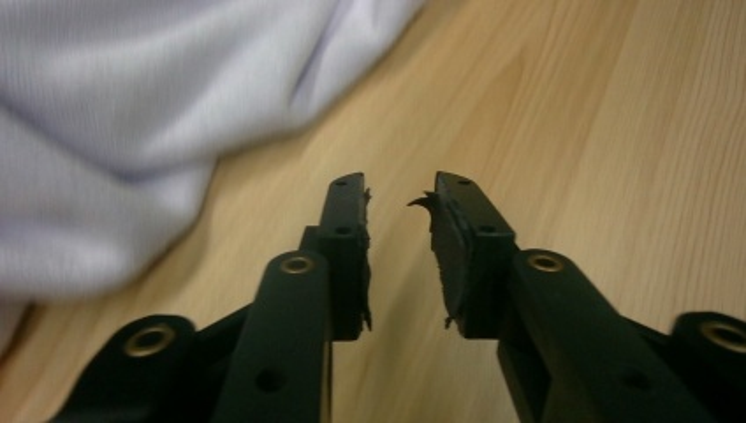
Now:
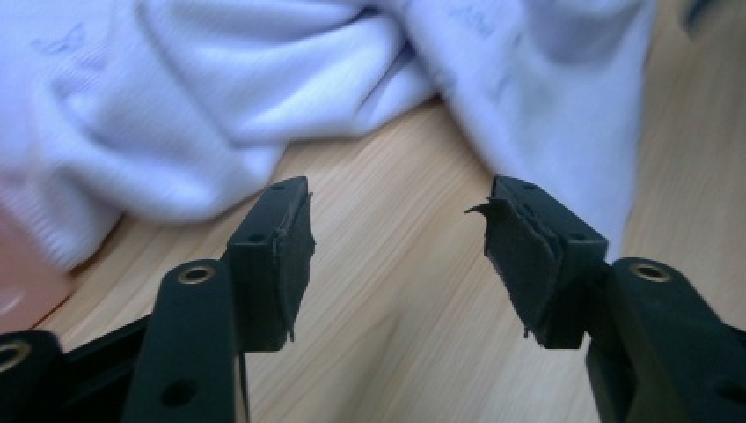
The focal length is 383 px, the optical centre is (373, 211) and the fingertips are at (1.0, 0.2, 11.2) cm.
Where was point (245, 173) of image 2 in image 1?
[162, 213]
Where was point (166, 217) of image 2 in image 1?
[78, 293]
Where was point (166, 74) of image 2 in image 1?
[7, 124]
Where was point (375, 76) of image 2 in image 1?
[304, 50]
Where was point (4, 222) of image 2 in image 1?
out of view
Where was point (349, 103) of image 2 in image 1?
[277, 92]
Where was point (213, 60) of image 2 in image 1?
[81, 80]
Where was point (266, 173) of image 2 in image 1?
[192, 204]
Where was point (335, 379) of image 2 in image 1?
out of view
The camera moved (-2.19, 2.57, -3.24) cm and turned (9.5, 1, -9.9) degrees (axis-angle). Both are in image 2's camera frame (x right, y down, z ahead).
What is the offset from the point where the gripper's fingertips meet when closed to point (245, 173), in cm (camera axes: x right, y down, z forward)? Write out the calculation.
Same point in image 1: (162, 213)
Lens distortion: small
With the camera's turn undone = (162, 213) rotated by (-9.5, -1, 9.9) degrees = (149, 239)
Disparity in x = 149 - 245 = -96 px
Pixels from centre = 149 - 373 = -224 px
Depth = (focal length × move right - pixels from centre × move ahead) / disparity = (383 × (-2.19) - (-224) × (-3.24)) / (-96) = (-838.77 - 725.76) / (-96) = -1564.53 / (-96) = 16.3 cm
Right of the camera = (x - centre x) × depth / focal length = (245 - 373) × 16.3 / 383 = -5.4 cm
Down from the camera = (y - centre y) × depth / focal length = (173 - 211) × 16.3 / 383 = -1.6 cm
Offset = (right, down, depth) - fingertips = (-5.4, -1.6, 16.3) - (1.0, 0.2, 11.2) = (-6.4, -1.8, 5.1) cm
Between the fingers? no
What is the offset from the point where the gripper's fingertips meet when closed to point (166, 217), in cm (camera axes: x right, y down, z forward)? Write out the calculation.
Same point in image 1: (78, 293)
Lens distortion: small
With the camera's turn undone = (78, 293) rotated by (-9.5, -1, 9.9) degrees = (39, 307)
Disparity in x = 39 - 166 = -127 px
Pixels from centre = 39 - 373 = -334 px
Depth = (focal length × move right - pixels from centre × move ahead) / disparity = (383 × (-2.19) - (-334) × (-3.24)) / (-127) = (-838.77 - 1082.16) / (-127) = -1920.93 / (-127) = 15.1 cm
Right of the camera = (x - centre x) × depth / focal length = (166 - 373) × 15.1 / 383 = -8.2 cm
Down from the camera = (y - centre y) × depth / focal length = (217 - 211) × 15.1 / 383 = 0.2 cm
Offset = (right, down, depth) - fingertips = (-8.2, 0.2, 15.1) - (1.0, 0.2, 11.2) = (-9.2, 0.0, 3.9) cm
Between the fingers? no
